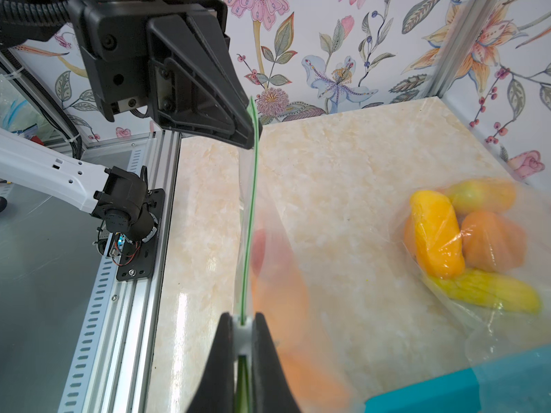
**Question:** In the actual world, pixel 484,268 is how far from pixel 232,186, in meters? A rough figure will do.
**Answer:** 0.43 meters

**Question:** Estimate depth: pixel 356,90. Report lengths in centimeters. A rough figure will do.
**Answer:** Pixel 356,90 sits about 66 centimeters away.

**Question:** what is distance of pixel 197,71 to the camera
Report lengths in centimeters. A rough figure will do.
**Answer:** About 12 centimeters.

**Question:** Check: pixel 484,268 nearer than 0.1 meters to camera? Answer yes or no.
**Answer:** no

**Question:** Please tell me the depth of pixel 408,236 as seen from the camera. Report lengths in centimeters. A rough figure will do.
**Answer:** 38 centimeters from the camera.

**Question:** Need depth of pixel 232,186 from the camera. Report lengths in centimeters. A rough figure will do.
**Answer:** Pixel 232,186 sits about 53 centimeters away.

